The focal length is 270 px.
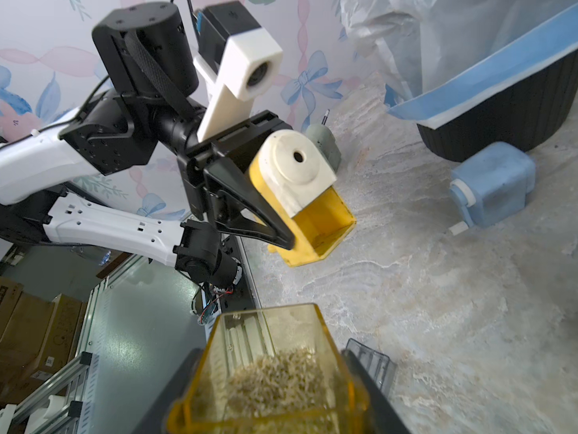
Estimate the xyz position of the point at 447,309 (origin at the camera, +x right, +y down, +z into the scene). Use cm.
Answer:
(19.5, 10.6, 33.8)

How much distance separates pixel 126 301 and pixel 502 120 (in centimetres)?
87.7

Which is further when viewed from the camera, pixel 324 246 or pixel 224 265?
pixel 224 265

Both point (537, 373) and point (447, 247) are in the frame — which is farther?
point (447, 247)

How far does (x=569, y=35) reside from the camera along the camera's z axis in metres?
0.225

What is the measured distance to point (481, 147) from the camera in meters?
0.379

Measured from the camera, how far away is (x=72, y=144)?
255mm

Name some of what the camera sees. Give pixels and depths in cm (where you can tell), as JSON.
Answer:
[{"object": "tray", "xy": [276, 344]}, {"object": "shavings", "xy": [279, 381]}, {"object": "empty sharpener", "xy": [304, 204], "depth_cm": 17.4}]

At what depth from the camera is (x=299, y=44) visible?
0.633m

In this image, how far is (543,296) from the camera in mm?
300

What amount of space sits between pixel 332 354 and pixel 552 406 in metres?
0.312

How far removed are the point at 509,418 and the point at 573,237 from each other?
19.5cm

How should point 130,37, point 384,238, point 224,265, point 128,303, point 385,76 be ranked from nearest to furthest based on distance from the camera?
1. point 130,37
2. point 385,76
3. point 384,238
4. point 224,265
5. point 128,303

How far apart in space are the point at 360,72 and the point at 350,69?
0.036 metres

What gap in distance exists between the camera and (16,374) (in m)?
1.826

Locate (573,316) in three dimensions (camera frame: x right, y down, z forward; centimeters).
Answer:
(28.4, 9.2, 28.1)

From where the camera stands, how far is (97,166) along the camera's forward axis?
27.3cm

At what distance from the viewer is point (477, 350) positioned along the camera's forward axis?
305 mm
